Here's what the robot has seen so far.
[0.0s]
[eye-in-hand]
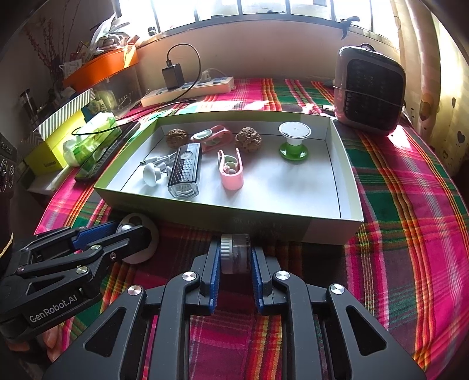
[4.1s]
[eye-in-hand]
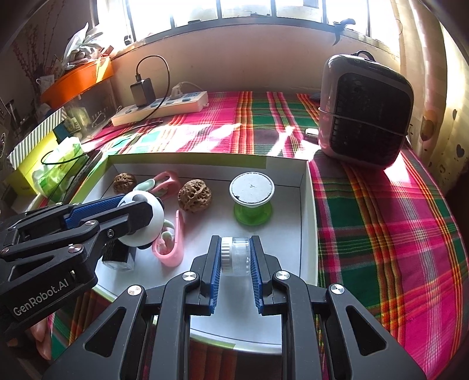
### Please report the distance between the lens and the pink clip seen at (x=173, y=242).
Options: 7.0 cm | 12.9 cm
12.9 cm

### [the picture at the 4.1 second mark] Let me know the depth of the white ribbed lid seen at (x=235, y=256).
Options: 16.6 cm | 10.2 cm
10.2 cm

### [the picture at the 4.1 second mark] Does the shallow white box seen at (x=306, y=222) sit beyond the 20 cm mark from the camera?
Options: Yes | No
No

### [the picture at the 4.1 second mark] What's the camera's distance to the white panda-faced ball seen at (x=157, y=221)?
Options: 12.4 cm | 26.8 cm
12.4 cm

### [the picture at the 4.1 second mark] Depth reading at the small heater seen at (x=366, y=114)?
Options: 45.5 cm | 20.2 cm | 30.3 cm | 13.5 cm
13.5 cm

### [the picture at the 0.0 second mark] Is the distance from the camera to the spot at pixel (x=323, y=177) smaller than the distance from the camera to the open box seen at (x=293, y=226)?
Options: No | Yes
No

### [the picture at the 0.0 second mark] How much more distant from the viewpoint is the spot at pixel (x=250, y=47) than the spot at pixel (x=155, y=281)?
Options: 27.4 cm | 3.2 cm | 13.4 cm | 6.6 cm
27.4 cm

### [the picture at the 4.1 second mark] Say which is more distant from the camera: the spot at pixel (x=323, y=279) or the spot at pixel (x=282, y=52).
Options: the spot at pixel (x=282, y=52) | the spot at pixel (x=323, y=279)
the spot at pixel (x=282, y=52)

